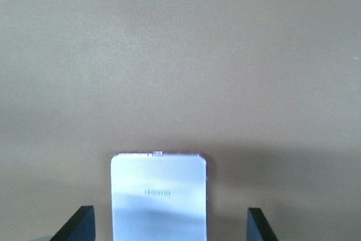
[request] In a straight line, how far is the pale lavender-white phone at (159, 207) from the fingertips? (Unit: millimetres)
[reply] 37 millimetres from the fingertips.
